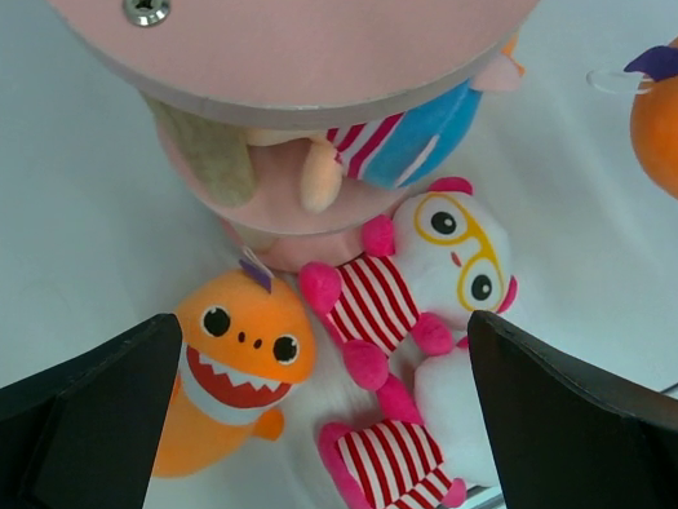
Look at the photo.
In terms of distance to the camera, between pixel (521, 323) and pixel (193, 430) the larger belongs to pixel (521, 323).
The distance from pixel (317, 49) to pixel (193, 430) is thirty-five centimetres.
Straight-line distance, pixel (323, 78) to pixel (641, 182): fifty centimetres.
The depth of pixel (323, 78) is fourteen centimetres.
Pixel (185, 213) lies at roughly forty-nine centimetres from the camera.
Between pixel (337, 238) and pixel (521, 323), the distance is twenty centimetres.
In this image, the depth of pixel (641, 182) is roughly fifty-two centimetres.
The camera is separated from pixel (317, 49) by fourteen centimetres.
